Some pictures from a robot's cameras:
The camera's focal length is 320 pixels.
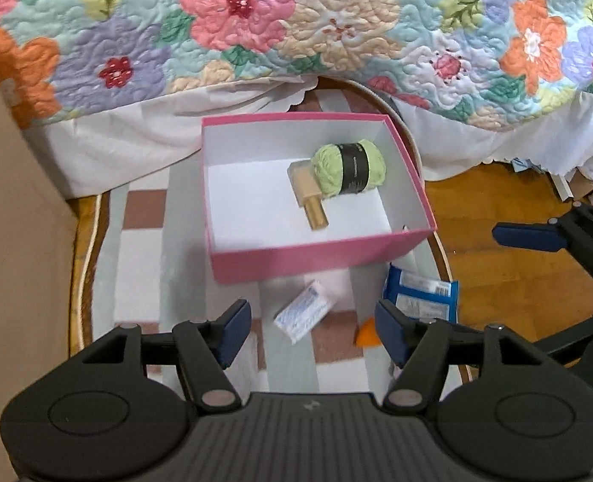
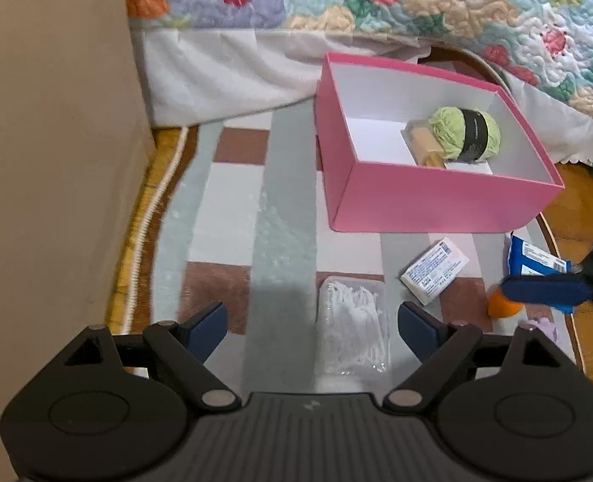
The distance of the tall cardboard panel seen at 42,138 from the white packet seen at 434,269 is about 13.8 inches.
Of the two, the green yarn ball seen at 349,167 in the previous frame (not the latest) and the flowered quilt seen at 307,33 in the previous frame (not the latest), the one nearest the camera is the flowered quilt.
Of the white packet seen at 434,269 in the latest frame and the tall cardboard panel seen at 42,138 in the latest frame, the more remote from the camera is the white packet.
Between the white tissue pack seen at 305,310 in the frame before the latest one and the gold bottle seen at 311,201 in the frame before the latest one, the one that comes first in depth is the white tissue pack.
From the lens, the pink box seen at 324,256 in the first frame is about 14.9 inches away.
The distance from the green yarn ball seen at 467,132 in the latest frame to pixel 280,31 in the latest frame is 11.0 inches.
